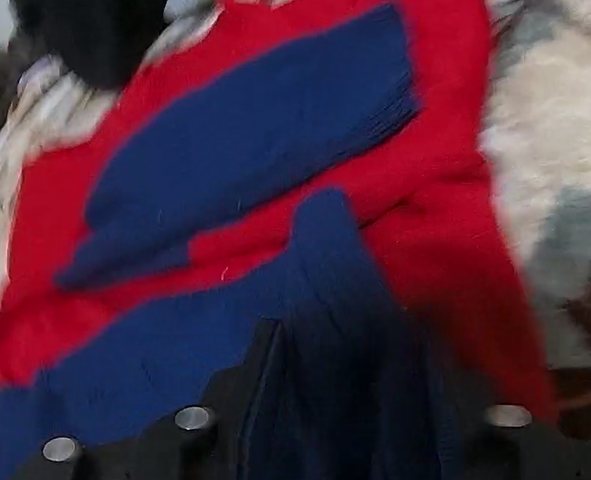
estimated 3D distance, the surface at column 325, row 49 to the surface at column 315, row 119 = 4.4 cm
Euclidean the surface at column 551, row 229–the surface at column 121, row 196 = 21.6 cm
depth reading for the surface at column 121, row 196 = 24.4 cm
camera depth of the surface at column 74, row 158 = 36.8 cm
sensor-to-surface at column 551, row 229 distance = 12.6 cm
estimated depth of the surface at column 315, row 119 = 18.8 cm
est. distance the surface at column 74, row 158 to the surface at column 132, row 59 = 14.3 cm
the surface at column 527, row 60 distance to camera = 16.4 cm
